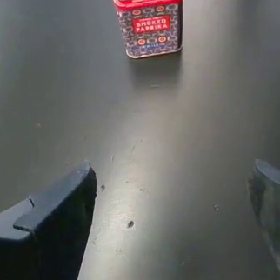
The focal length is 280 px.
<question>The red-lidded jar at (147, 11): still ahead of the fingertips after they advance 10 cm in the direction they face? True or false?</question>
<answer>true</answer>
